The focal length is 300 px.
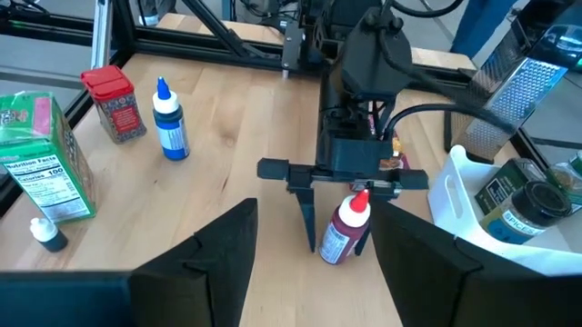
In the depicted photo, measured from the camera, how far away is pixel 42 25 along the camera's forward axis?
1.856ft

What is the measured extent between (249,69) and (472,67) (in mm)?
520

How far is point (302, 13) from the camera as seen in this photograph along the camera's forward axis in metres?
0.510

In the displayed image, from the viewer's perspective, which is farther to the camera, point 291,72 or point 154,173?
point 291,72

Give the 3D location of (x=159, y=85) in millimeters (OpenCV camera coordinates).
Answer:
(-146, -86, 330)

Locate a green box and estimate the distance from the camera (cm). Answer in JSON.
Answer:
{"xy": [41, 158], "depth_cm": 25.7}

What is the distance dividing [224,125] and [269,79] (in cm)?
15.5

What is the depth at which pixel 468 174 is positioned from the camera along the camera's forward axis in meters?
0.405

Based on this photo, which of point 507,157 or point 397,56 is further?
point 507,157

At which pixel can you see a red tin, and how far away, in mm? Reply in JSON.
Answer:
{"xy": [114, 104], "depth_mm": 370}

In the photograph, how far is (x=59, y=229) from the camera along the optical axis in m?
0.302

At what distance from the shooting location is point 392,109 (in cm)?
27.0

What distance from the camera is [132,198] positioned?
360mm

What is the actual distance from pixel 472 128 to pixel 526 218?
0.188m

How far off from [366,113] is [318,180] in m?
0.087

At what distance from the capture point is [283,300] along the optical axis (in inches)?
11.96

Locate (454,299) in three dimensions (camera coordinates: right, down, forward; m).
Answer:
(0.035, 0.029, 0.062)

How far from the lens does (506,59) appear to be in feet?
1.337

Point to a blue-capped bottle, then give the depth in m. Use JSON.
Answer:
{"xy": [170, 123], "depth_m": 0.356}

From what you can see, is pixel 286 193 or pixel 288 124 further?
pixel 288 124
